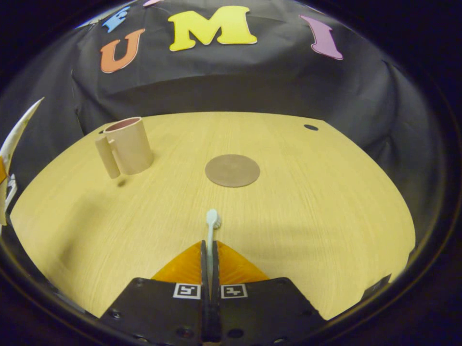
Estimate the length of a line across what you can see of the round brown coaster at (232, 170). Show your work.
Actual span ≈ 9.8 cm
Opposite edges: (205, 170), (260, 170)
Apparent span = 260 − 205 = 55 px
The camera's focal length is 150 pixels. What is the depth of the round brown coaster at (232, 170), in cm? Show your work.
Distance = focal length × actual span ÷ apparent span = 150 × 9.8 ÷ 55 = 26.7 cm
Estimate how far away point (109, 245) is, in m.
0.151
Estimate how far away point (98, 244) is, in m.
0.150
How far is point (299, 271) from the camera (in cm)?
11.6
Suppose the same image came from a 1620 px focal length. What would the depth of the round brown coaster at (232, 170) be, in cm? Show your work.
Distance = focal length × actual span ÷ apparent span = 1620 × 9.8 ÷ 55 = 288.7 cm
